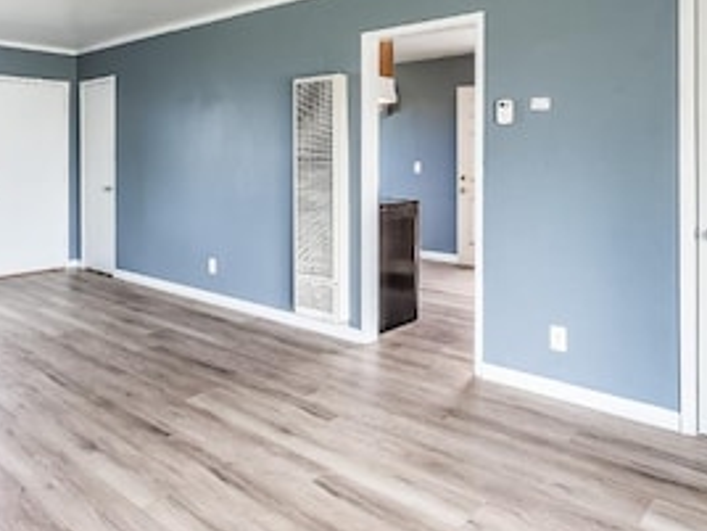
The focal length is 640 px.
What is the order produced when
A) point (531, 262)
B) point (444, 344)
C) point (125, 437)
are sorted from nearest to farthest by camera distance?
point (125, 437)
point (531, 262)
point (444, 344)

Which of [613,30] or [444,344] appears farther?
[444,344]

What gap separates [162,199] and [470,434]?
12.0 ft

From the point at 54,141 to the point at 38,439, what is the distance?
4381 mm

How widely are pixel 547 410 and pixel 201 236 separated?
3.10 meters

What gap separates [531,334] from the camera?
3.57m

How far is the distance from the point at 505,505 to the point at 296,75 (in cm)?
311

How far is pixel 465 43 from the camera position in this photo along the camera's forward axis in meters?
6.22

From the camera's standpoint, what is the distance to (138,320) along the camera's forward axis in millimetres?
4709

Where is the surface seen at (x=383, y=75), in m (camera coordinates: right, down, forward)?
(0.18, -1.36, 4.41)

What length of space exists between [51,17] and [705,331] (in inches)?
192

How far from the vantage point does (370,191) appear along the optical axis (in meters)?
4.24

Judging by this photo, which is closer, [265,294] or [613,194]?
[613,194]

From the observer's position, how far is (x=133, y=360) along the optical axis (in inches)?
151

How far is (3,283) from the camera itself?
18.8ft

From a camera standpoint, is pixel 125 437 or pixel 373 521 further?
pixel 125 437

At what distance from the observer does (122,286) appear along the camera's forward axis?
581cm

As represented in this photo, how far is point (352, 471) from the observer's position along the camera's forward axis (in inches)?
106

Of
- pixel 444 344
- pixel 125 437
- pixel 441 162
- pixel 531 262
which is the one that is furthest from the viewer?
pixel 441 162

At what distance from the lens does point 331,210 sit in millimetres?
4372

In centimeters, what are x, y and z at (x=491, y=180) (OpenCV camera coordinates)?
(72, -49, 359)

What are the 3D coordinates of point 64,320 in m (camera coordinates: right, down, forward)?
(-2.17, 0.39, 4.61)

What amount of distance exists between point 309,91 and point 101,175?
299 centimetres
